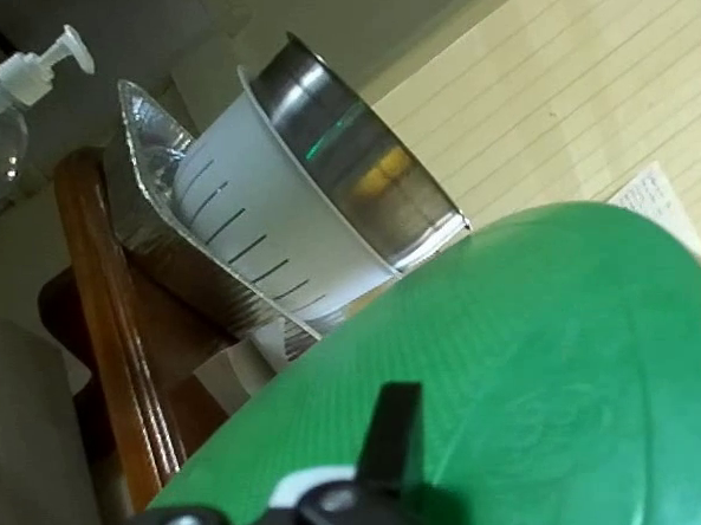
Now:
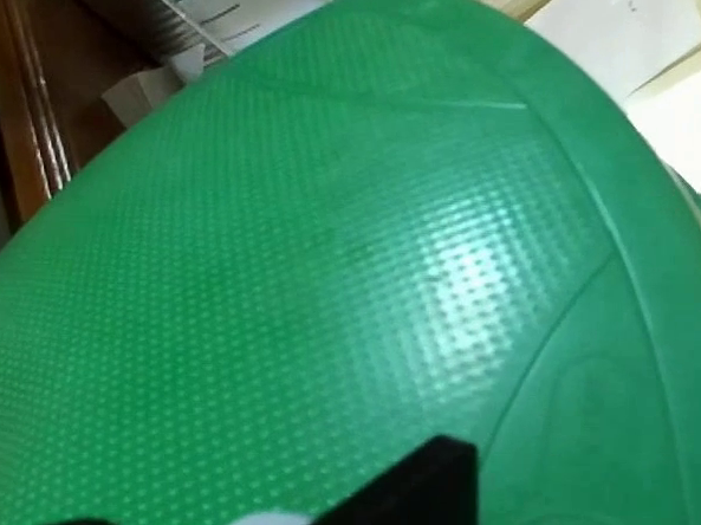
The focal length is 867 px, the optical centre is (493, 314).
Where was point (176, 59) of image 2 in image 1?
[256, 333]
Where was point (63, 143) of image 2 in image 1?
[165, 419]
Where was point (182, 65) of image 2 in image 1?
[263, 338]
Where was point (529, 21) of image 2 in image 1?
hidden
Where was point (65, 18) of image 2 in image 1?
[159, 307]
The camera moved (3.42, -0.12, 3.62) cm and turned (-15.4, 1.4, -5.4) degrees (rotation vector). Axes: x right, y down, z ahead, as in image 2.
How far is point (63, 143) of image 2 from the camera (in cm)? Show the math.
In image 1: (165, 419)
Lens distortion: small
Corrected for the turn = (165, 419) rotated by (15.4, -1.4, 5.4) degrees = (140, 152)
Parallax in x = 140 - 63 = 77 px
Pixels from centre = 140 - 493 = -353 px
Depth = (focal length * move right - pixels from centre * move ahead) / parallax = (867 * 3.42 - (-353) * 3.62) / 77 = (2965.14 - (-1277.86)) / 77 = 4243 / 77 = 55.1 cm
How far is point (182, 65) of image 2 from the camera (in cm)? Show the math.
In image 1: (263, 338)
Lens distortion: small
Corrected for the turn = (263, 338) rotated by (15.4, -1.4, 5.4) degrees = (242, 76)
Parallax in x = 242 - 182 = 60 px
Pixels from centre = 242 - 493 = -251 px
Depth = (focal length * move right - pixels from centre * move ahead) / parallax = (867 * 3.42 - (-251) * 3.62) / 60 = (2965.14 - (-908.62)) / 60 = 3873.76 / 60 = 64.6 cm
